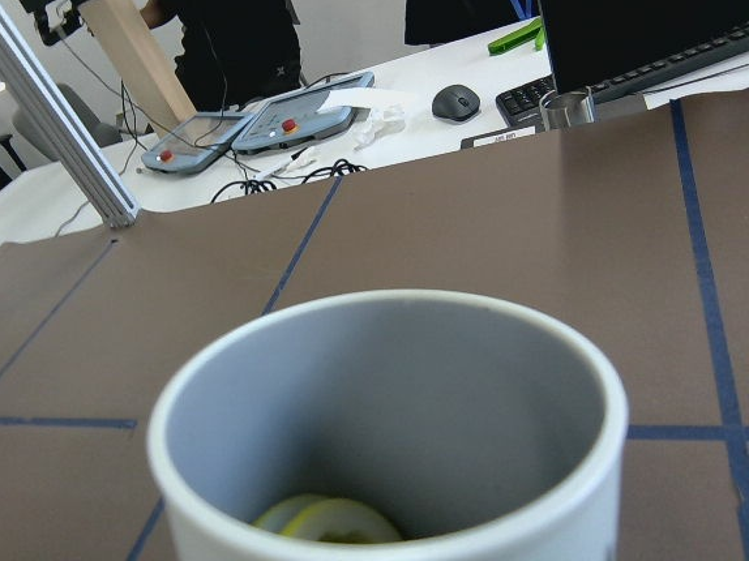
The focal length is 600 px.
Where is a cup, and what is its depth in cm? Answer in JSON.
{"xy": [463, 414], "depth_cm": 12.8}
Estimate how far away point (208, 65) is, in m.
1.820
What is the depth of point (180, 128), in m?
1.592
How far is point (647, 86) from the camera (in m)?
0.870
